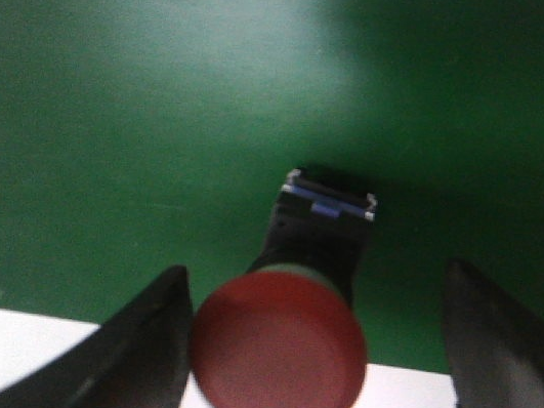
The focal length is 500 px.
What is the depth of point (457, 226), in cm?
17.0
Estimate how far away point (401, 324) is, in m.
0.182
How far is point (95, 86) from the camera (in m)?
0.170
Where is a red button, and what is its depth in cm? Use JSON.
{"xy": [278, 344], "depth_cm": 9.5}
